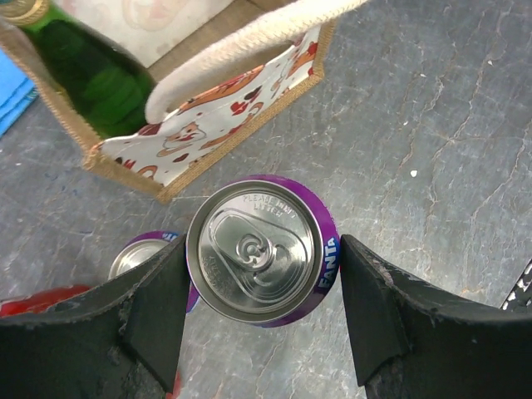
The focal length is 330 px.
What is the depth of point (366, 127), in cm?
34.5
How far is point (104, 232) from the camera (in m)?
0.325
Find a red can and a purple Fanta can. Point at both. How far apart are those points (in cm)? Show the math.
Red can: at (33, 300), depth ≈ 23.7 cm
Purple Fanta can: at (259, 249), depth ≈ 12.6 cm
Offset in the image plane ≈ 17.9 cm
Depth offset = 23.7 - 12.6 = 11.1 cm
Distance = sqrt(offset in the image plane^2 + depth offset^2) = sqrt(17.9^2 + 11.1^2) = 21.1 cm
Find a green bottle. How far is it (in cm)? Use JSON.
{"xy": [88, 80], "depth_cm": 21.7}
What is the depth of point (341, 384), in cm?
31.3
